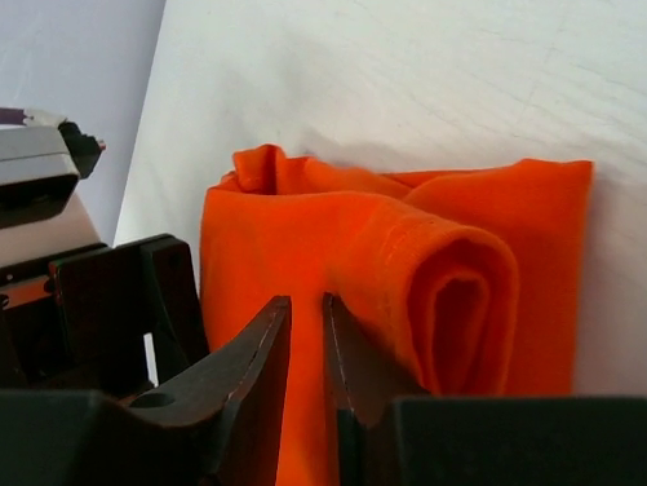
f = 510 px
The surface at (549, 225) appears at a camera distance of 12 cm.
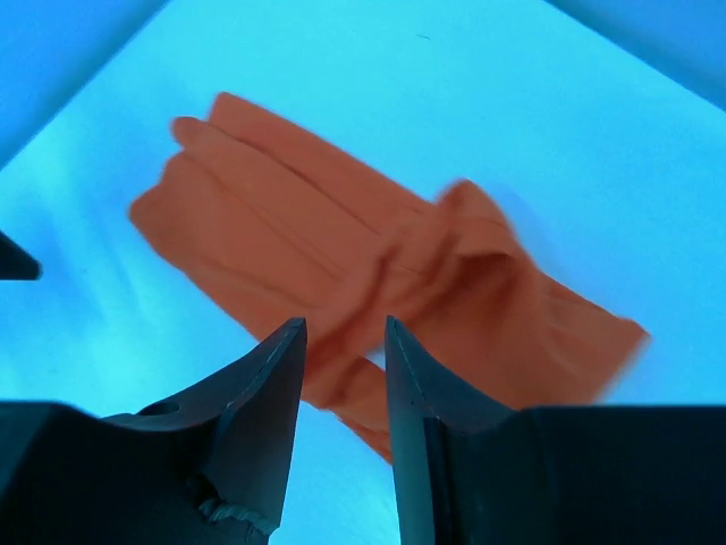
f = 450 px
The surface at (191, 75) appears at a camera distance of 50 cm.
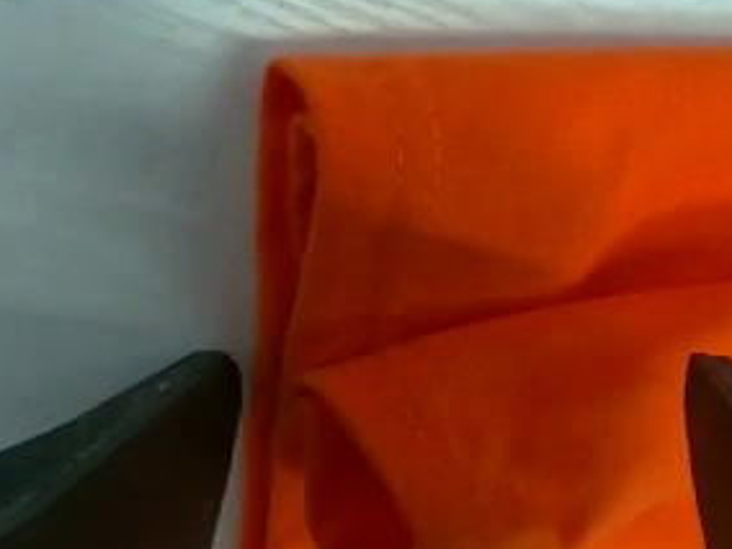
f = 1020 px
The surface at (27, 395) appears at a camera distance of 14 cm.
